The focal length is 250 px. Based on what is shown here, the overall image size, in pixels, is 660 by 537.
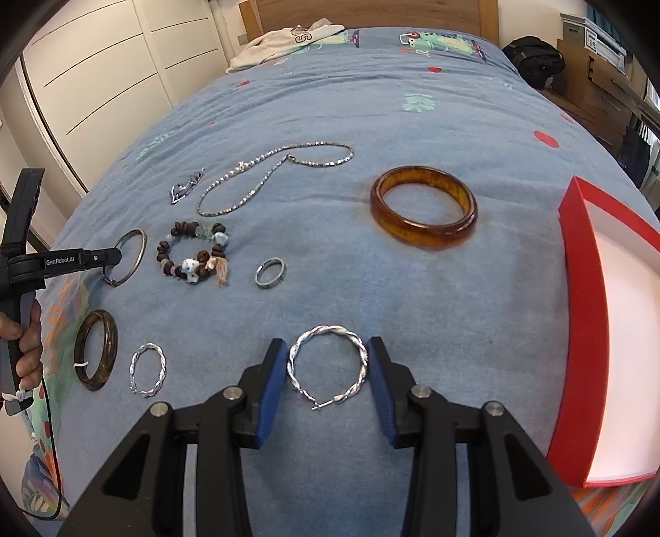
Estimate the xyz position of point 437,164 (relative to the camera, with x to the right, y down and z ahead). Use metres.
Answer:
(0.095, -0.096, 0.185)

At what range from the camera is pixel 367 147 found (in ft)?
0.691

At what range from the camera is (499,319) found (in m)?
0.108

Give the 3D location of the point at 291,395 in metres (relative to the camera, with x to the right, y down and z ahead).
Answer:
(-0.017, 0.055, 0.110)

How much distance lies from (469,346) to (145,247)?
10.55 inches

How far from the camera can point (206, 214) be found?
0.640 feet

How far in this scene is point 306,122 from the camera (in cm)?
26.5

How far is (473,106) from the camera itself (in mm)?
273

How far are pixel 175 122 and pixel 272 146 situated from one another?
0.485 meters

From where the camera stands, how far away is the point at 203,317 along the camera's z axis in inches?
5.70

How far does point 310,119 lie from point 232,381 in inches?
11.63

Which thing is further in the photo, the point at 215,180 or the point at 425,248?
the point at 215,180

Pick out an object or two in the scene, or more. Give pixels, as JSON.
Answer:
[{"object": "amber bangle", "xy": [423, 213]}, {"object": "twisted silver hoop", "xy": [363, 351]}, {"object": "red box", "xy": [582, 298]}]

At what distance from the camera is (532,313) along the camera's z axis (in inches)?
4.15

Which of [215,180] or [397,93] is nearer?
[215,180]

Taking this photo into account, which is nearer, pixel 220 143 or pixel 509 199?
pixel 509 199

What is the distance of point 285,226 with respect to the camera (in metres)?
0.168

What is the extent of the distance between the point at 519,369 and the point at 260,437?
119 millimetres
